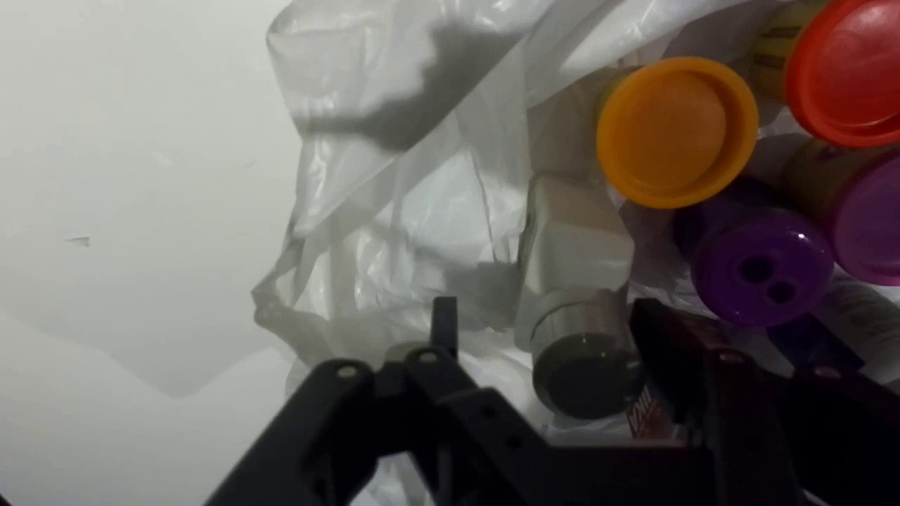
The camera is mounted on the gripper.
Prompt: Could you tell me whether the orange-lidded jar near x=676, y=133 would fit into a gap 4.2 in wide?
Response: yes

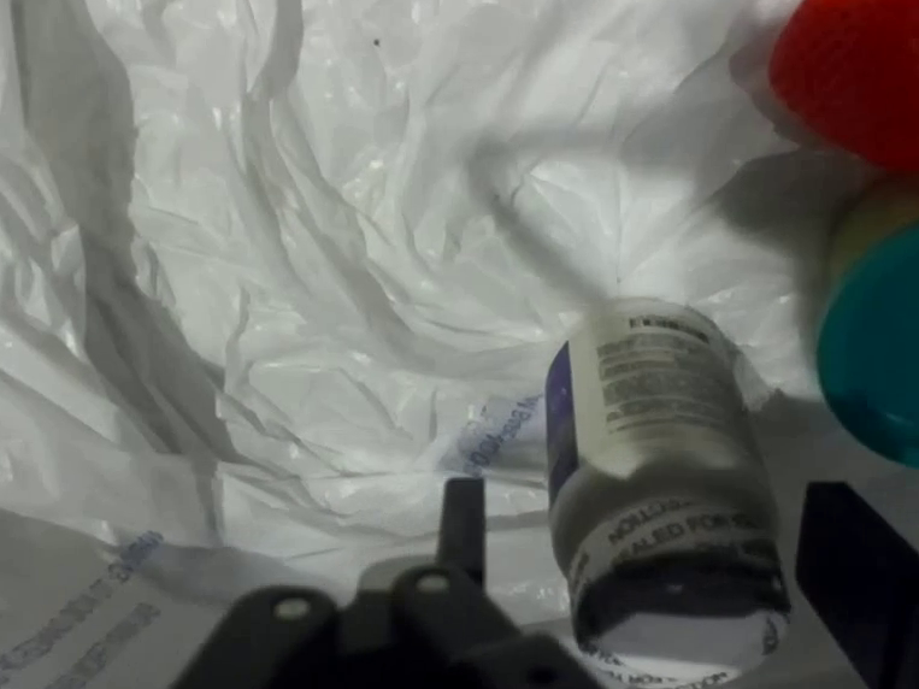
Prompt: Could you tell me whether the grey-white bottle near x=663, y=452 would fit into a gap 3 in wide?
Response: yes

